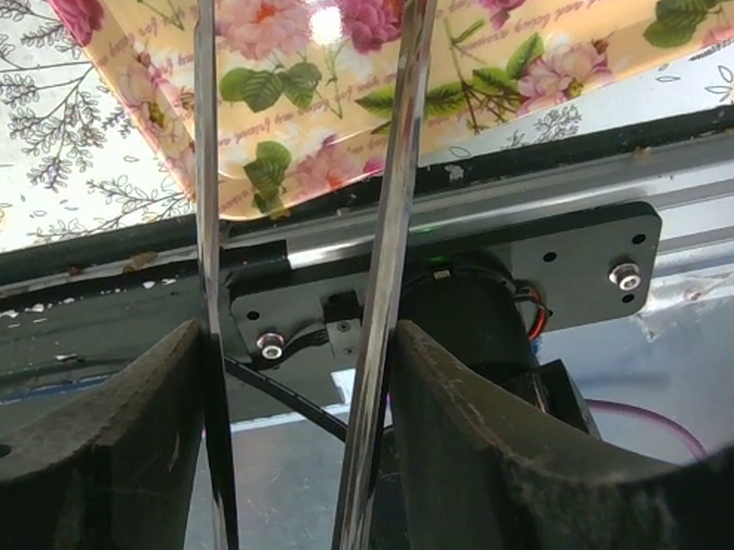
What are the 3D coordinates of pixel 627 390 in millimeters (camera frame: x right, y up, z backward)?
(154, -69, -402)

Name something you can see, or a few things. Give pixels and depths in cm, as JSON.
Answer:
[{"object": "floral cloth", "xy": [319, 3], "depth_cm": 21.4}]

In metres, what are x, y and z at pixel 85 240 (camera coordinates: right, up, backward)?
(-0.128, 0.015, -0.280)

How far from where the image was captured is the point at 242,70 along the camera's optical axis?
0.227 meters

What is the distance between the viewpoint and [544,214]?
0.300 metres

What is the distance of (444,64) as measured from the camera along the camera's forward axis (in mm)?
238

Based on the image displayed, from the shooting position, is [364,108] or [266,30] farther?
[364,108]

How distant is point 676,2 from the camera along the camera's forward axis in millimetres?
236

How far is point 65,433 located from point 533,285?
0.267m

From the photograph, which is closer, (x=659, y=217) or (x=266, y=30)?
(x=266, y=30)

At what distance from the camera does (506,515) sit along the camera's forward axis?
0.215 ft

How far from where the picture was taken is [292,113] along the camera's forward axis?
9.57 inches

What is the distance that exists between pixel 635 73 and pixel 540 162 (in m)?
0.064

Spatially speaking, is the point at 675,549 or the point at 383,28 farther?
the point at 383,28

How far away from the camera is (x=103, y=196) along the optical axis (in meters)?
0.259

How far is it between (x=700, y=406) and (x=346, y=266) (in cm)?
26.1

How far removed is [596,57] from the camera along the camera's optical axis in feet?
0.787

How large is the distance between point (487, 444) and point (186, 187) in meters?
0.193
